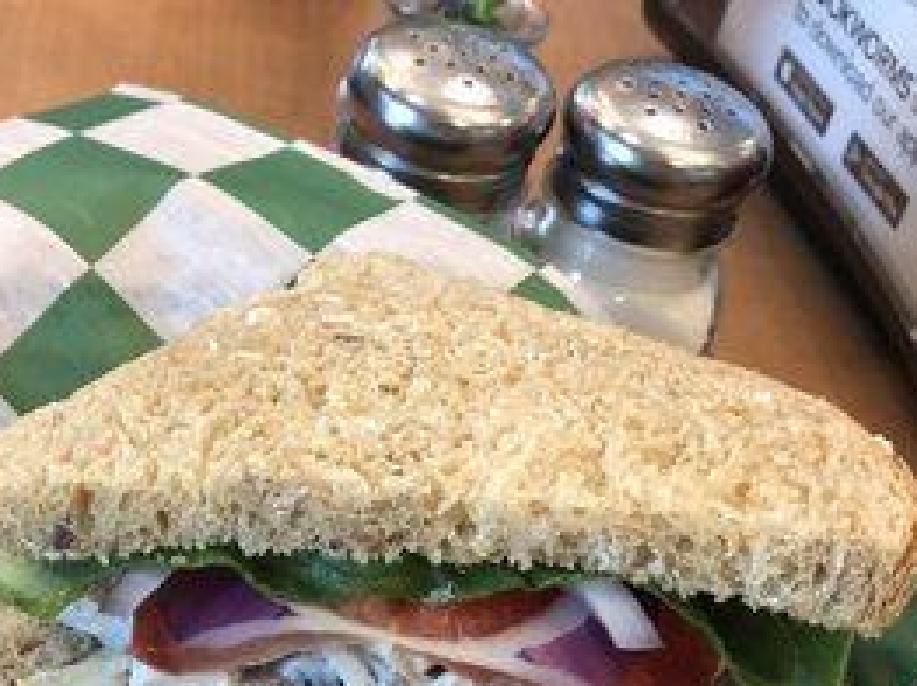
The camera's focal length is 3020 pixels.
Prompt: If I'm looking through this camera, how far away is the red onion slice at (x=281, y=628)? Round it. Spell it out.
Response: Forty-five centimetres

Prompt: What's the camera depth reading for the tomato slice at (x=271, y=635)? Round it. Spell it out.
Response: Forty-five centimetres

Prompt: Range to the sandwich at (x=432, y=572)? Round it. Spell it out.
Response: Forty-five centimetres

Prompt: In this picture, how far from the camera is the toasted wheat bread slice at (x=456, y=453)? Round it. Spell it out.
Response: Forty-four centimetres

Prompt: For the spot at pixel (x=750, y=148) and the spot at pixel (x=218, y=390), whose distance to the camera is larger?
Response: The spot at pixel (x=750, y=148)

